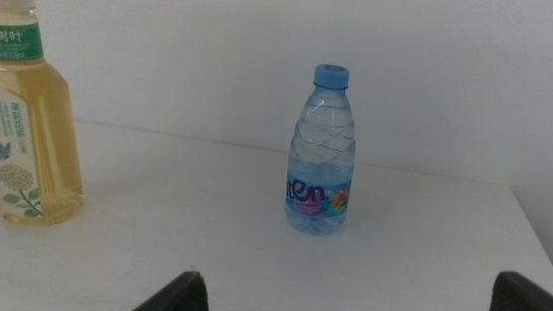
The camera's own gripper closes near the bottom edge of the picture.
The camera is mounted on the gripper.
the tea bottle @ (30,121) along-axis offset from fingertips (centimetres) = 27.3
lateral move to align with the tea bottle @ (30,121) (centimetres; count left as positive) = 25.0
